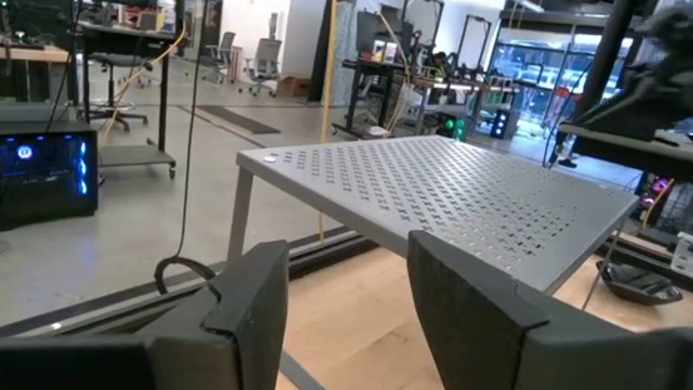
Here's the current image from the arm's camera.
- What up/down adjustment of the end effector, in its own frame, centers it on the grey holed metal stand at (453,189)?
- down by 0.064 m
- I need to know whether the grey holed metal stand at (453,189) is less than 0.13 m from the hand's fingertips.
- nope
